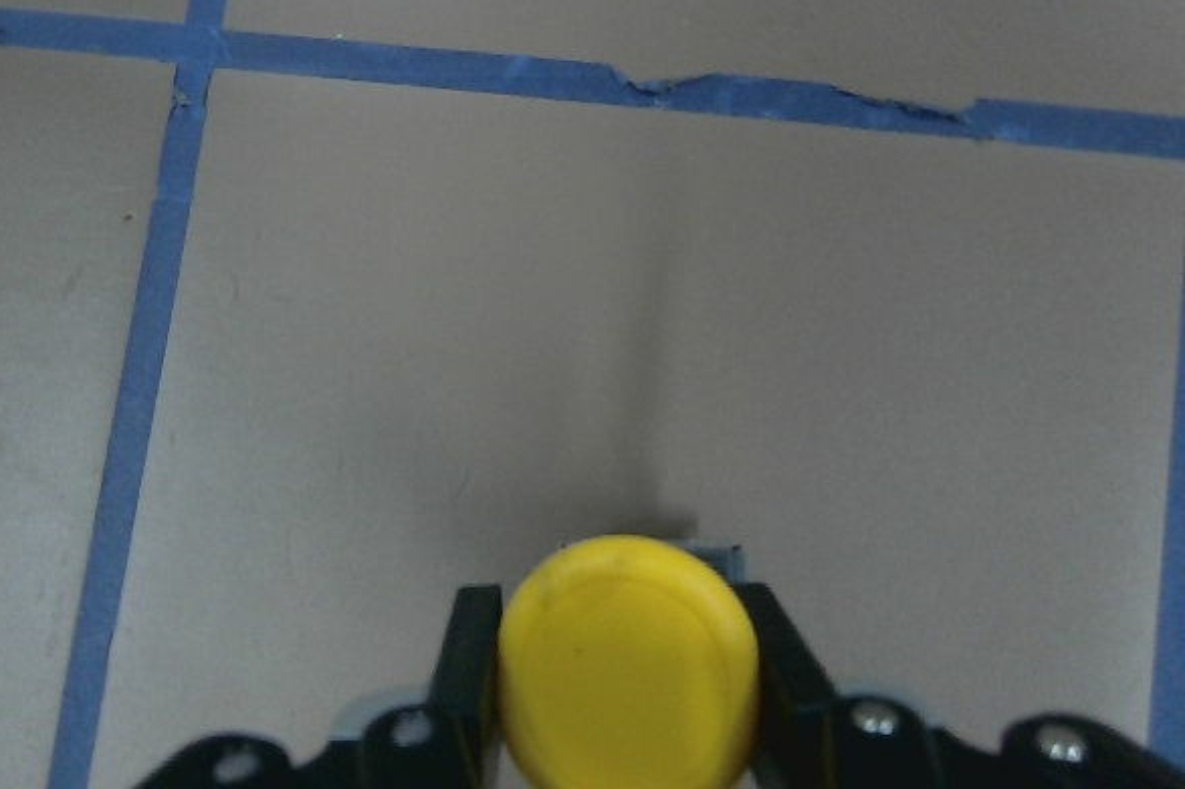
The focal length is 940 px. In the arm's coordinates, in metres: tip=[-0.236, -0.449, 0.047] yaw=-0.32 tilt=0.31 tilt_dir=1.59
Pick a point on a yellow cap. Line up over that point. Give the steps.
Yellow cap: at (634, 656)
Spot straight below the gripper: (612, 642)
Gap right in the picture ≈ 0.004 m
Gap up in the picture ≈ 0.003 m
Picture right, in the arm's axes = (cos(yaw), sin(yaw)) = (cos(-0.32), sin(-0.32)) = (0.949, -0.315)
Picture up, in the arm's axes = (-sin(yaw), cos(yaw)) = (0.315, 0.949)
Move = gap right × picture right + gap up × picture up = 0.004 × (0.949, -0.315) + 0.003 × (0.315, 0.949) = (0.005, 0.002) m
New position = tip + move = (-0.236, -0.449) + (0.005, 0.002) = (-0.231, -0.447) m
Distance to move = √(0.005² + 0.002²) = 0.005 m
Lined up before the move (within 0.02 m)? 0.005 < 0.02, so yes
